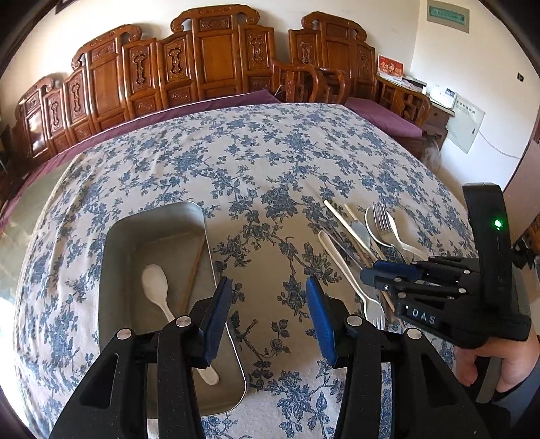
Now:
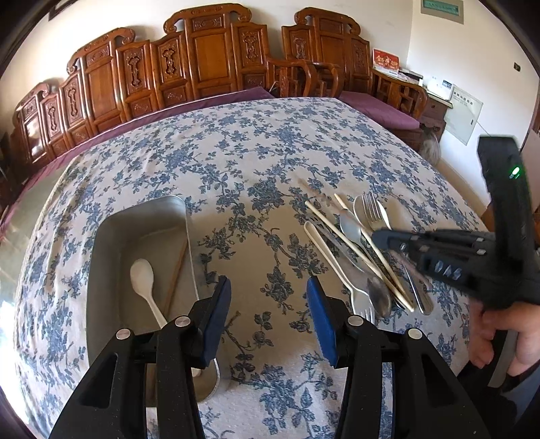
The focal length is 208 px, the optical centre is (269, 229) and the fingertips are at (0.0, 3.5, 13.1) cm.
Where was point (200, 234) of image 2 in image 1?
[214, 241]
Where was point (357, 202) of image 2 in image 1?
[368, 213]
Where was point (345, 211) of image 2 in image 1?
[356, 221]
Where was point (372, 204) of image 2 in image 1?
[382, 215]
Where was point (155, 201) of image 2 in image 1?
[170, 206]
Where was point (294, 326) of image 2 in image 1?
[310, 333]
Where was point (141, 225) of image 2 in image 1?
[154, 230]
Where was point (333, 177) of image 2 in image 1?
[344, 186]
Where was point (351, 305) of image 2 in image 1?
[363, 314]
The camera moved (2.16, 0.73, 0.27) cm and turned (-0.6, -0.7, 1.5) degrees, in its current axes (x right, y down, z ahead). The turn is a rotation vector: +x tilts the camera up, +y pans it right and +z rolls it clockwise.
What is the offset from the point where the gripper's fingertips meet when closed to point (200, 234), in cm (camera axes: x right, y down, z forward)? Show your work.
In image 1: (214, 241)
Lens distortion: too large to triangulate
Depth by eye ~ 25.1 cm
Right of the camera ~ -8.7 cm
Down from the camera ~ 0.6 cm
From the fingertips = (right, down, depth) - fingertips = (-8.7, 0.6, 25.1) - (0.0, 3.5, 13.1) = (-8.7, -2.9, 12.0) cm
Between the fingers? no
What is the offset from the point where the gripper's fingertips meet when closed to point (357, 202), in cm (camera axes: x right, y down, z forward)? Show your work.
In image 1: (368, 213)
Lens distortion: too large to triangulate
Depth by eye ~ 25.1 cm
Right of the camera ~ 11.3 cm
Down from the camera ~ -3.5 cm
From the fingertips = (right, down, depth) - fingertips = (11.3, -3.5, 25.1) - (0.0, 3.5, 13.1) = (11.3, -7.0, 12.0) cm
Between the fingers? no
